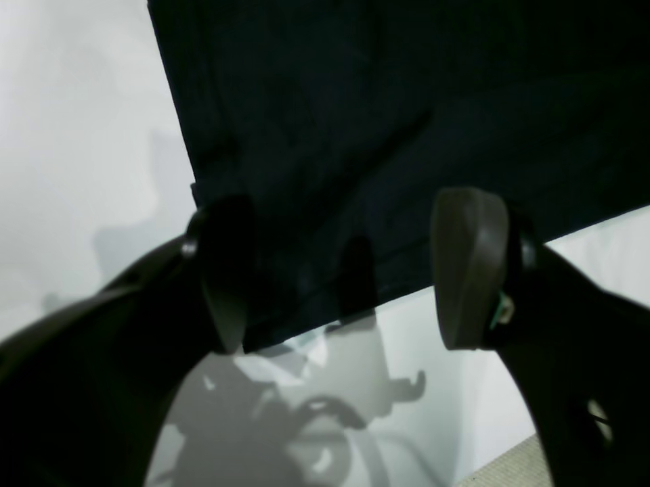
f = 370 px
1. Work out how far the point located at column 403, row 287 is from the camera's viewpoint.
208 mm
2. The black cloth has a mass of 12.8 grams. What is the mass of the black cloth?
The black cloth has a mass of 12.8 grams.
3. Can you estimate how far the point located at column 403, row 287 is from the spot at column 300, row 306?
59 mm
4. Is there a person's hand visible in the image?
No, none is visible.
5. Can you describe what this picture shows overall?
Two dark gripper fingers reach in from the left and right over a piece of black fabric. The fabric has straight edges and a corner near the left finger. Shadows of the gripper fall across the pale area below it.
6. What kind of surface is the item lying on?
It is lying on a smooth white surface.
7. I want to know how far the spot at column 603, row 98 is from the camera.
234 mm
